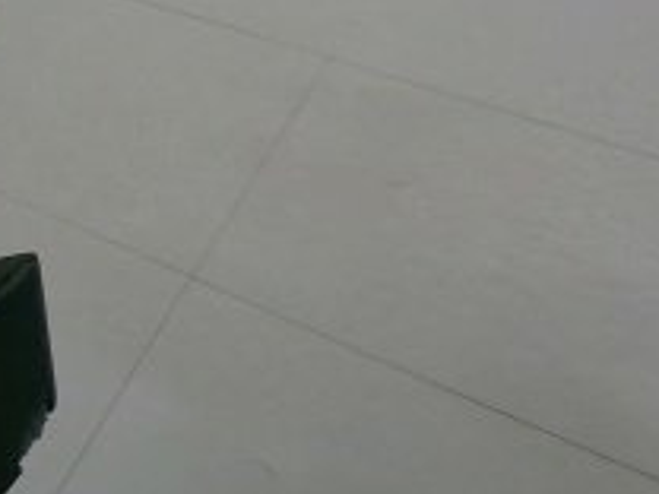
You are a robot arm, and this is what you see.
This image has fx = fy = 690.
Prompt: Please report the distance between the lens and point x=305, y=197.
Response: Somewhere near 214 mm.

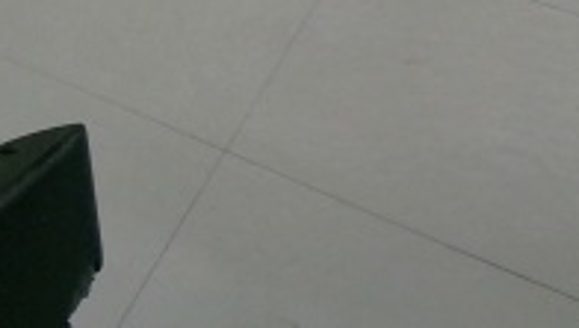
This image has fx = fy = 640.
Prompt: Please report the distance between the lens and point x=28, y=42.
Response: Somewhere near 243 mm.

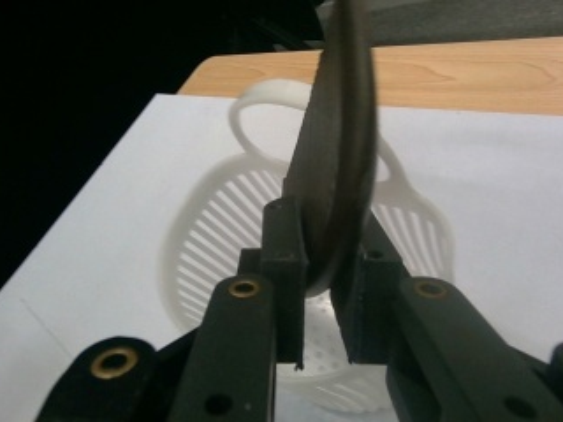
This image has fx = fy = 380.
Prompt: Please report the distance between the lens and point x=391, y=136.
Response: Somewhere near 292 mm.

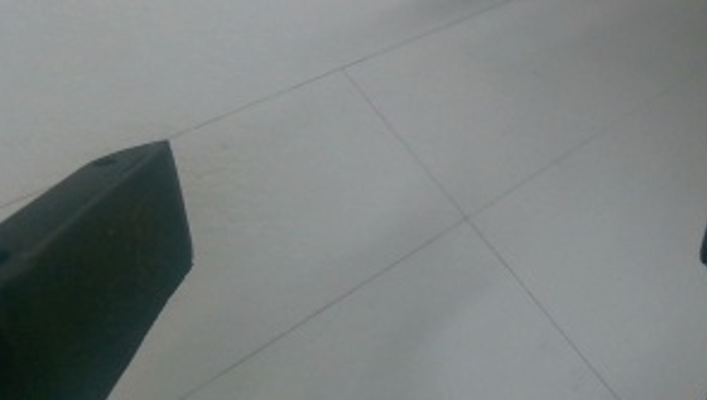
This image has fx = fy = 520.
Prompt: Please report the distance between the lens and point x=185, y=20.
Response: Somewhere near 251 mm.

